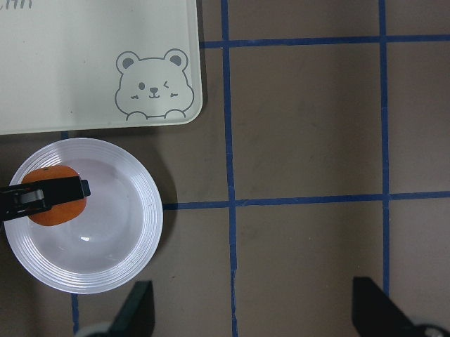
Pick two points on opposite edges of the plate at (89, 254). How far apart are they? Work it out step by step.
True span ≈ 22.4 cm
Edges: (74, 292), (95, 139)
Span in pixels = √((95 − 74)² + (292 − 139)²) = 154 px
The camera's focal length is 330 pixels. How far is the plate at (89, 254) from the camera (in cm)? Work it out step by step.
Distance = focal length × true span / span in pixels = 330 × 22.4 / 154 = 48.0 cm
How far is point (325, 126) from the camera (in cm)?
49.3
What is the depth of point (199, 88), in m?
0.481
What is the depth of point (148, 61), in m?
0.476
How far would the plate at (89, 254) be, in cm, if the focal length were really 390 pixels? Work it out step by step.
Distance = focal length × true span / span in pixels = 390 × 22.4 / 154 = 56.7 cm
